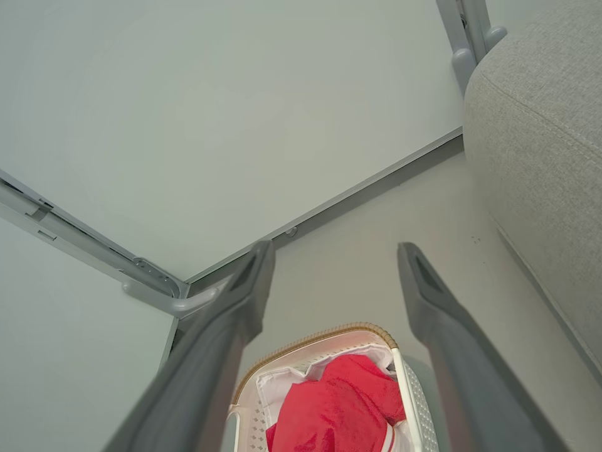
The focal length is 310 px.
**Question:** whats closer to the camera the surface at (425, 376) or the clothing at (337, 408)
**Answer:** The clothing at (337, 408).

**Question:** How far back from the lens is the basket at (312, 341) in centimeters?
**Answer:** 48.1 cm.

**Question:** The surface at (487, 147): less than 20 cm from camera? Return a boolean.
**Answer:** False

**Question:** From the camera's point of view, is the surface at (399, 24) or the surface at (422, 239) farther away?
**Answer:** The surface at (422, 239).

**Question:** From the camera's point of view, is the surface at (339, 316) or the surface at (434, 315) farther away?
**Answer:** The surface at (339, 316).

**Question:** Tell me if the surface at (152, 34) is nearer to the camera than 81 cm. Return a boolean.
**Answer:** True

